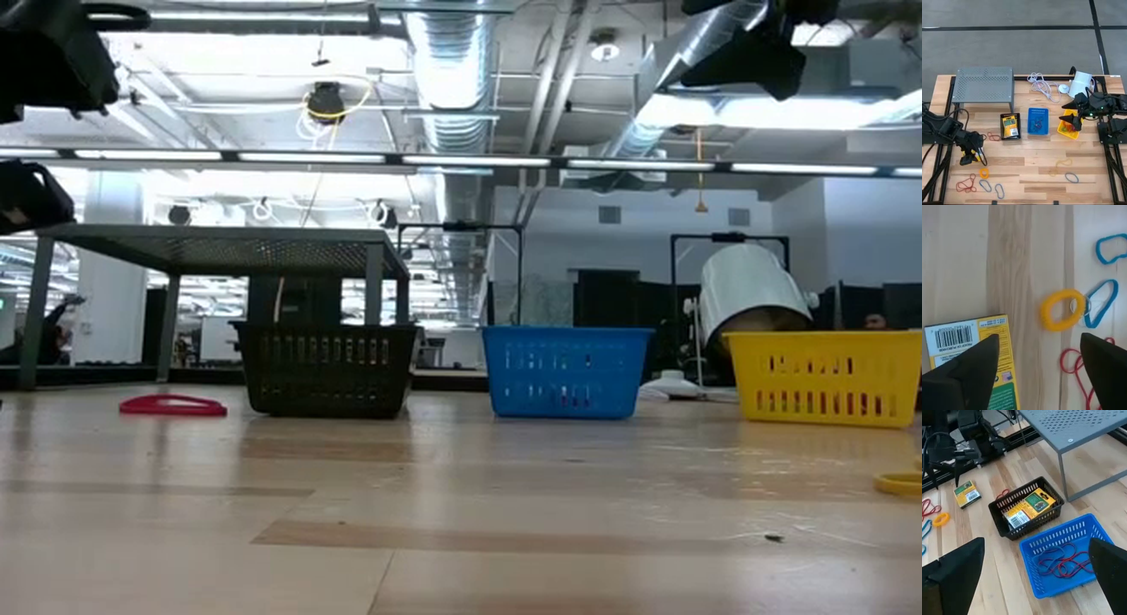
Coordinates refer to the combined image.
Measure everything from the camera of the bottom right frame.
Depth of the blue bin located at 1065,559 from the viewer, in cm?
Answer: approximately 37 cm
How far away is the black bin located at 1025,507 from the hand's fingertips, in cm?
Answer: approximately 34 cm
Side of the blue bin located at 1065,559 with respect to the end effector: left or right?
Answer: right
